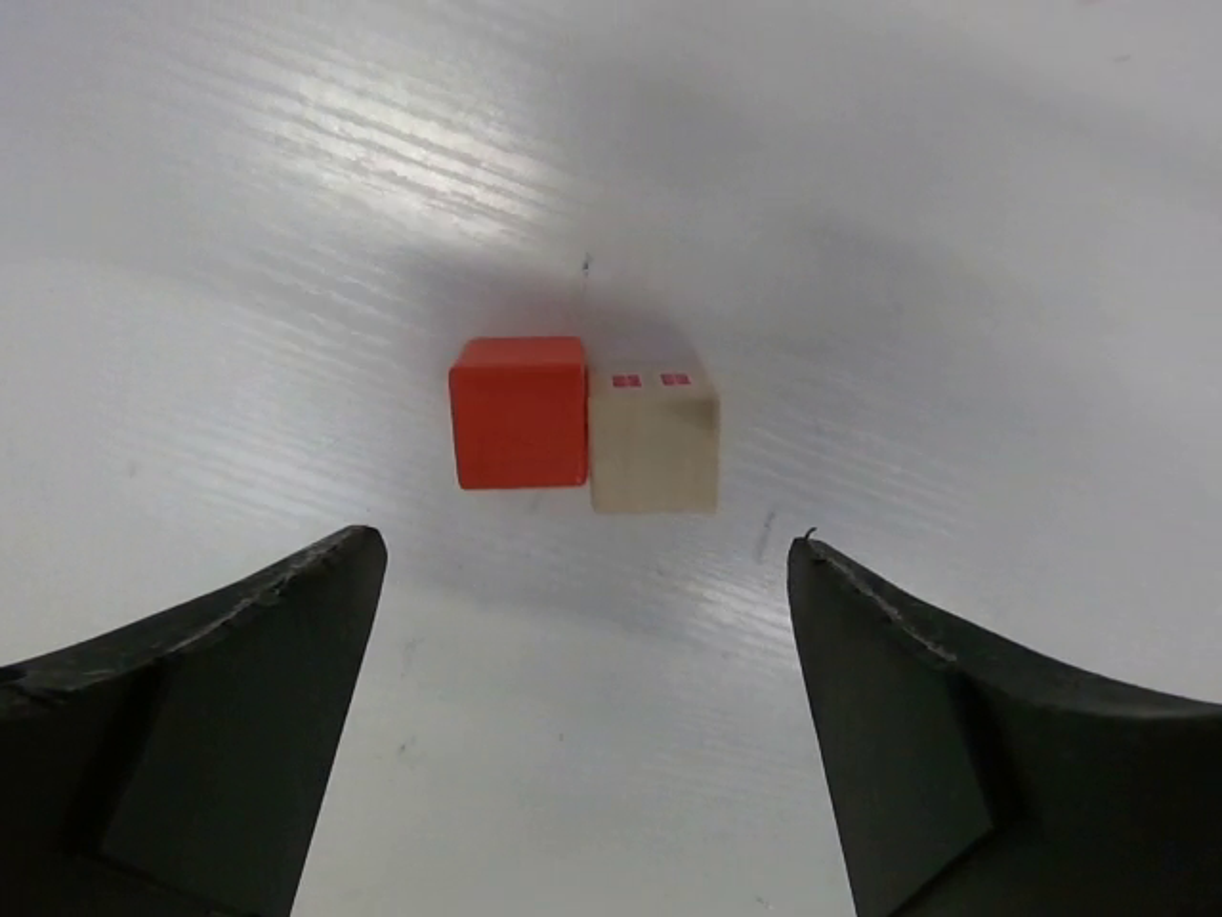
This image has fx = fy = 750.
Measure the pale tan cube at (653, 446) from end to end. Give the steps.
Actual span: about 3.7 cm
Edges: (653, 365), (653, 511)
Apparent span = 511 - 365 = 146 px
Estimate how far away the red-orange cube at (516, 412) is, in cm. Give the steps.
Actual span: about 2.9 cm
Edges: (454, 414), (585, 411)
Apparent span = sqrt((585 - 454)^2 + (414 - 411)^2) = 131 px
Distance = focal length * actual span / apparent span = 750 * 2.9 / 131 = 16.6 cm
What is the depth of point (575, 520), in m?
0.21
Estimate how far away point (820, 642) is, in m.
0.13
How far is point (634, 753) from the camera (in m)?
0.24
